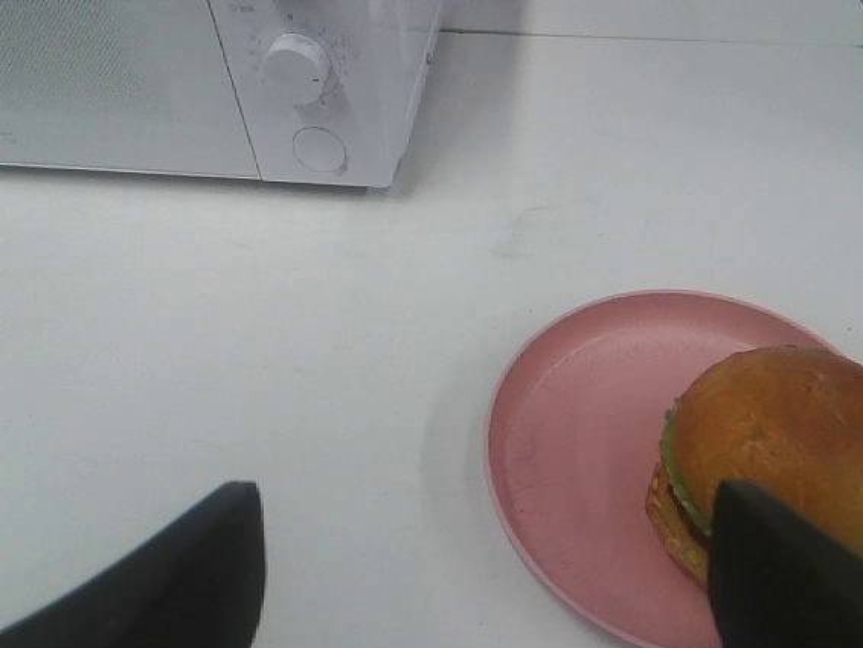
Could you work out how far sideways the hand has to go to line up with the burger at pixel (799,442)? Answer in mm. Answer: 117 millimetres right.
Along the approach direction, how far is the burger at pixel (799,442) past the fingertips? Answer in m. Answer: 0.143 metres.
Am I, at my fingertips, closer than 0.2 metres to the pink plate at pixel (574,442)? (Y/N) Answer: N.
